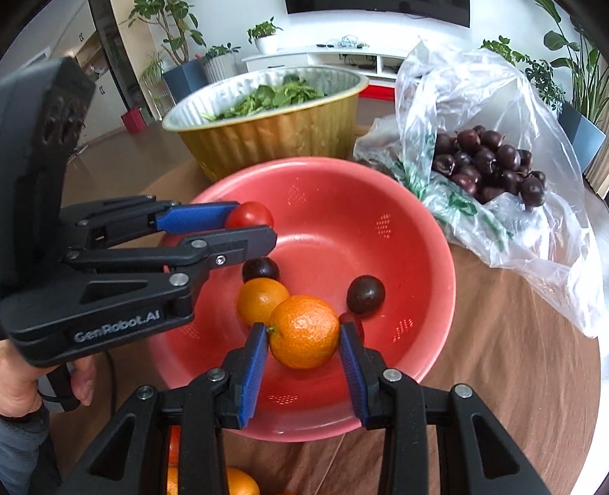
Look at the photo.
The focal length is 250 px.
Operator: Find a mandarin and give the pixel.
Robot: column 304, row 331
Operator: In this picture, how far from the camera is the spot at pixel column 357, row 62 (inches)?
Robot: 55.1 in
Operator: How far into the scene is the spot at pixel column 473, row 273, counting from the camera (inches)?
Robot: 6.4 in
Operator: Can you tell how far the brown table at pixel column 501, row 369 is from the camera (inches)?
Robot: 4.5 in
